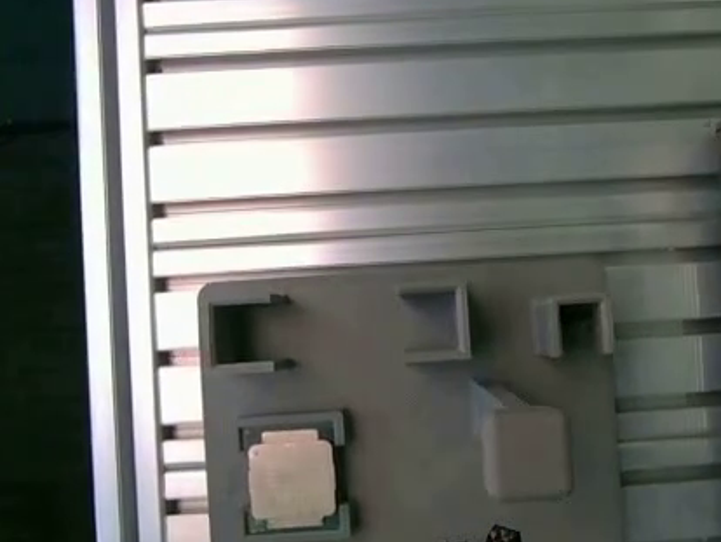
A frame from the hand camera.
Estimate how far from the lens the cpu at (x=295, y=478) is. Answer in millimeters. I'd estimate 348 millimeters.
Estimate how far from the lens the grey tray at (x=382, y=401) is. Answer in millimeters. I'd estimate 363 millimeters.
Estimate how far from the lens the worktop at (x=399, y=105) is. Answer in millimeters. I'd estimate 381 millimeters.
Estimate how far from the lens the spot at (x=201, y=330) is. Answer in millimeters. I'd estimate 346 millimeters.
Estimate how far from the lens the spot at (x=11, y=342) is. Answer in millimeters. I'd estimate 1263 millimeters.
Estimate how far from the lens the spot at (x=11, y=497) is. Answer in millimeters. I'd estimate 1235 millimeters.
